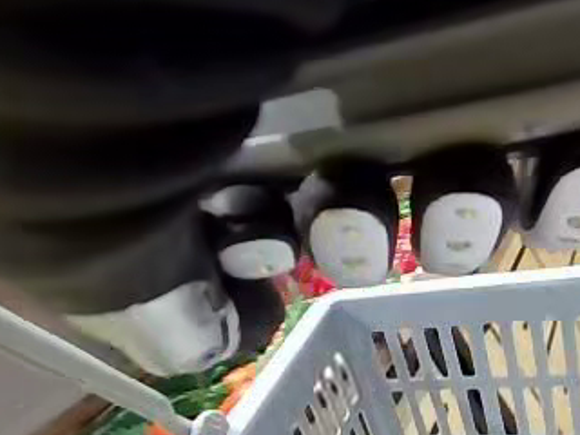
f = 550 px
As far as I can tell, the spot at pixel (176,214) is 74 millimetres from the camera.
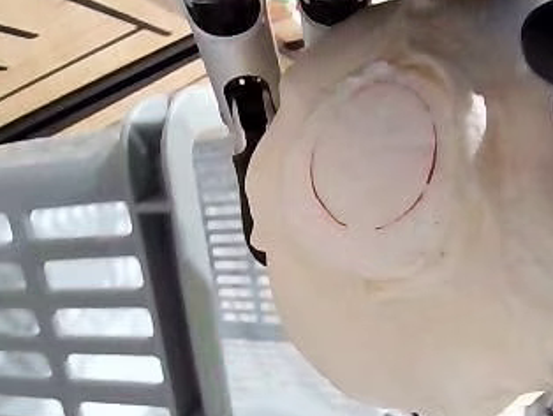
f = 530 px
As far as I can tell, the spot at pixel (465,230) is 90 millimetres from the camera.
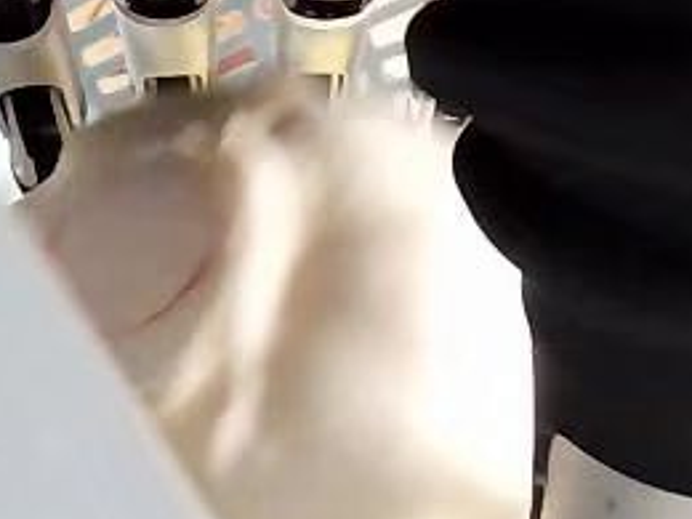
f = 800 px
As far as I can tell, the spot at pixel (645,184) is 59 millimetres from the camera.
